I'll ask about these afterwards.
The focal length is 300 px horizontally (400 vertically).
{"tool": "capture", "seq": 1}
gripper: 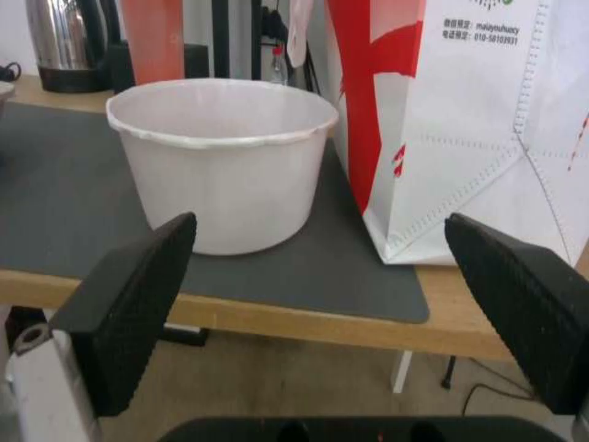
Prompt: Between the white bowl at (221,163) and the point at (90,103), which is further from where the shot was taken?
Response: The point at (90,103).

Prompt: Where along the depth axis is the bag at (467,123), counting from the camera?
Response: 0.283 meters.

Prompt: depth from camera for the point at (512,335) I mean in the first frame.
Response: 0.088 meters.

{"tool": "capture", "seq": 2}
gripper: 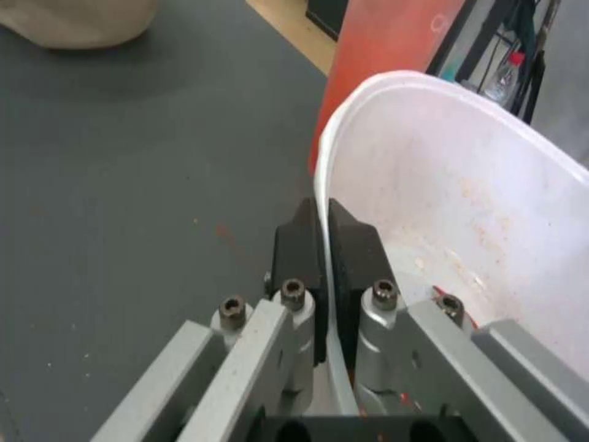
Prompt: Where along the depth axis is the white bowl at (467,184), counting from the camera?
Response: 0.209 meters.

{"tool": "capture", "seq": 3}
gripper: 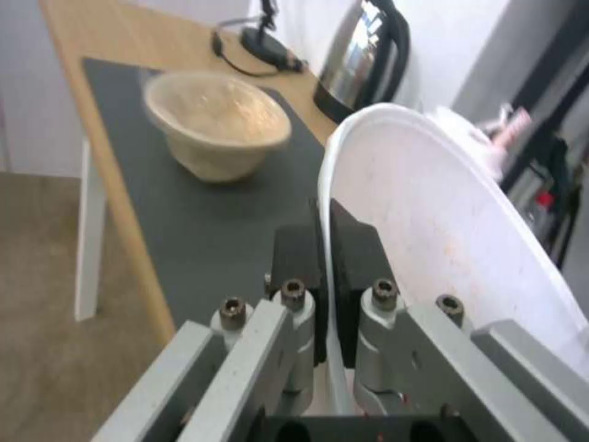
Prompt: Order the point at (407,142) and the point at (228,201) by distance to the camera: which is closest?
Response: The point at (407,142).

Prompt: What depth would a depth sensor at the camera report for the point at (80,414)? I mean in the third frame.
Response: 0.784 meters.

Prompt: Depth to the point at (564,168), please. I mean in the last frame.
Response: 1.378 meters.

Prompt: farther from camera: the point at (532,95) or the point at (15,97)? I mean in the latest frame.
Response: The point at (15,97).

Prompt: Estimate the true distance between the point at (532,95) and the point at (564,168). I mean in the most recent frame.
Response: 1.024 meters.

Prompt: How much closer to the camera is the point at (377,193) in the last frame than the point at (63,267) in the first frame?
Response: 0.066 meters.

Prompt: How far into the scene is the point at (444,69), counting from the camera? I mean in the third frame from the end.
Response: 0.264 meters.

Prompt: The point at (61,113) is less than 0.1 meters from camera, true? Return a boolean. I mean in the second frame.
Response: False

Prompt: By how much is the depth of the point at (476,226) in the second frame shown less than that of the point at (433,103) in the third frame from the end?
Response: 0.062 meters.

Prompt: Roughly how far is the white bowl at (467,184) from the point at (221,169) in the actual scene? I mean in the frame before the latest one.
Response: 0.187 meters.

